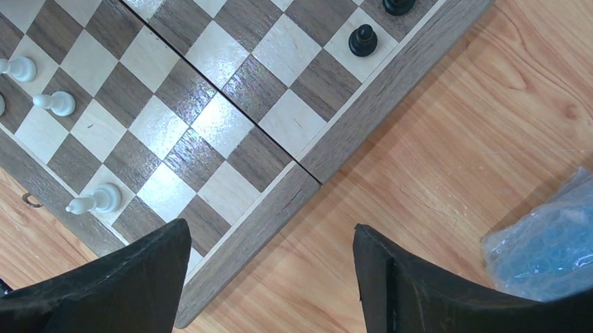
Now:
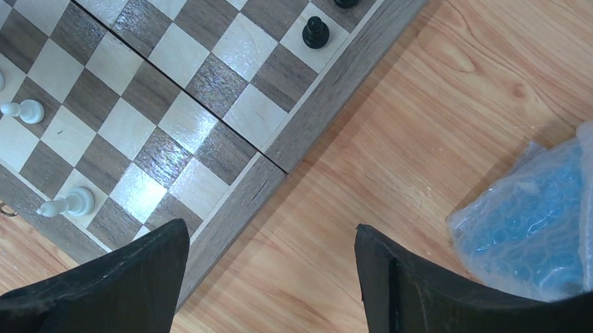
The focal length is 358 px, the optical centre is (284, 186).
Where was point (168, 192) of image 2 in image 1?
[197, 194]
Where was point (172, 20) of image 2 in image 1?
[212, 17]
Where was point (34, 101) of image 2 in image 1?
[66, 93]
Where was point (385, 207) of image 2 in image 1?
[418, 223]
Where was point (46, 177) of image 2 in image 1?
[74, 171]
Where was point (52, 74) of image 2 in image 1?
[86, 66]
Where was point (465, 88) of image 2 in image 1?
[513, 106]
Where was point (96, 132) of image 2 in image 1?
[127, 129]
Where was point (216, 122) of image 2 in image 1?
[252, 126]
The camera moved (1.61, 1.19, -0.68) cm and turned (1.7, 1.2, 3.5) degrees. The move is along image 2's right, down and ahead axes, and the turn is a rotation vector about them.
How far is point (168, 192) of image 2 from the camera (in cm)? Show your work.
Match in image 1: (197, 194)
Lens distortion: small
Without the rotation = (197, 194) rotated by (-1.7, -1.2, -3.5) degrees = (190, 210)
Shift in x = 190 - 168 = 22 px
Pixels from centre = 190 - 284 = -94 px
Depth = (focal length × move right - pixels from centre × move ahead) / shift = (358 × 1.61 - (-94) × (-0.68)) / 22 = (576.38 - 63.92) / 22 = 512.46 / 22 = 23.3 cm
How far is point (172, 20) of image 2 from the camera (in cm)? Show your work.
Match in image 1: (212, 17)
Lens distortion: small
Without the rotation = (212, 17) rotated by (-1.7, -1.2, -3.5) degrees = (195, 34)
Shift in x = 195 - 172 = 23 px
Pixels from centre = 195 - 284 = -89 px
Depth = (focal length × move right - pixels from centre × move ahead) / shift = (358 × 1.61 - (-89) × (-0.68)) / 23 = (576.38 - 60.52) / 23 = 515.86 / 23 = 22.4 cm
